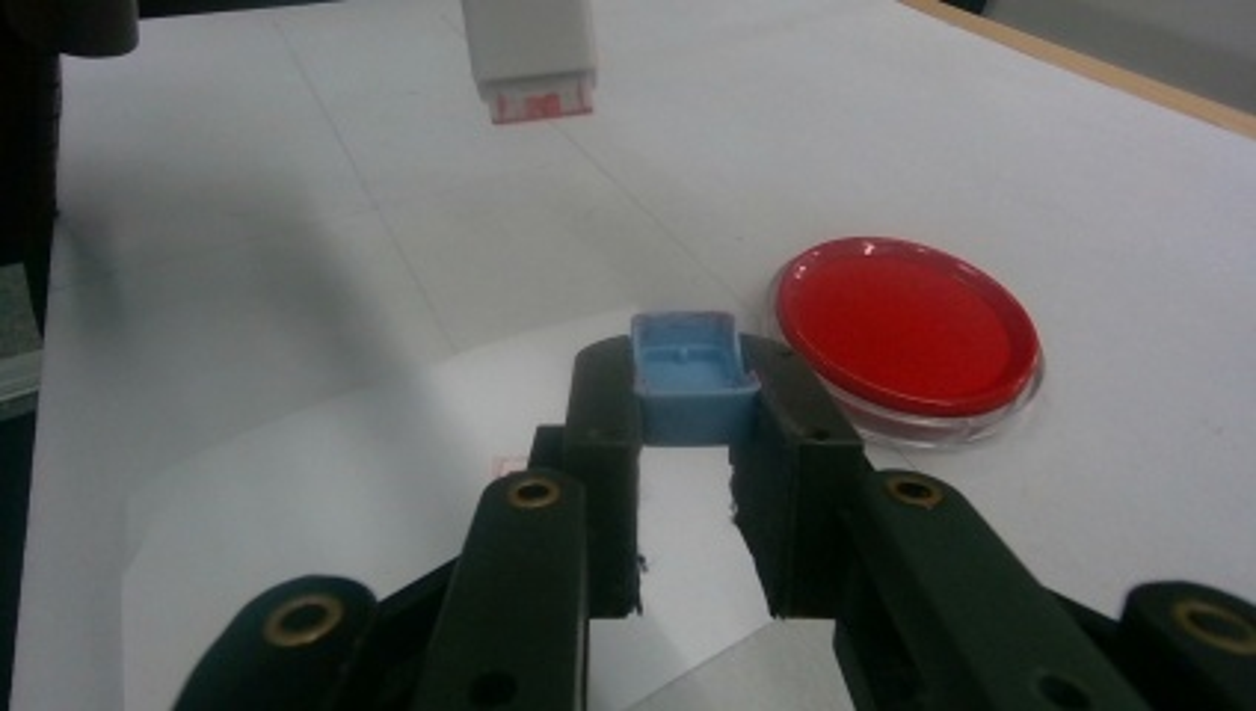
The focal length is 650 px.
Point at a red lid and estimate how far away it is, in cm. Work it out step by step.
Position in the image: (904, 324)
Opposite edges: (781, 286), (1031, 369)
Size in the image = sqrt((1031 - 781)^2 + (369 - 286)^2) = 263 px
Physical size: about 7.2 cm
Distance from the camera = focal length * physical size / size in the image = 650 * 7.2 / 263 = 17.8 cm
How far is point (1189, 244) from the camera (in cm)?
24.7
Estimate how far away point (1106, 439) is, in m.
0.178
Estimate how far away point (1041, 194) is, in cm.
27.0
